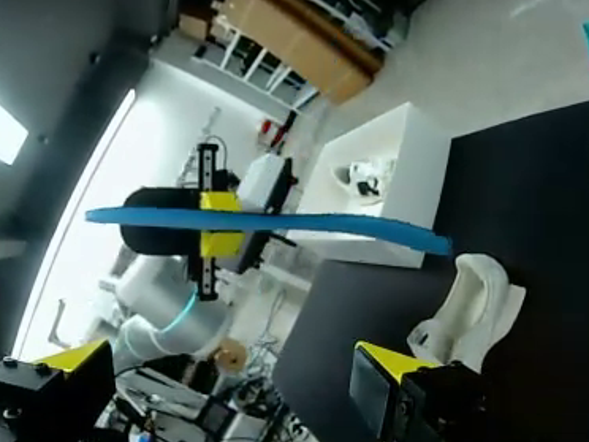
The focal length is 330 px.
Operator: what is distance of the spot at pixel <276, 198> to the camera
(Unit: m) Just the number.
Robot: 1.82
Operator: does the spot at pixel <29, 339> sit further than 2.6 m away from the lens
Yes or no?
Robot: Yes
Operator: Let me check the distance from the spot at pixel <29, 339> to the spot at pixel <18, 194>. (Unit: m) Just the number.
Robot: 2.25
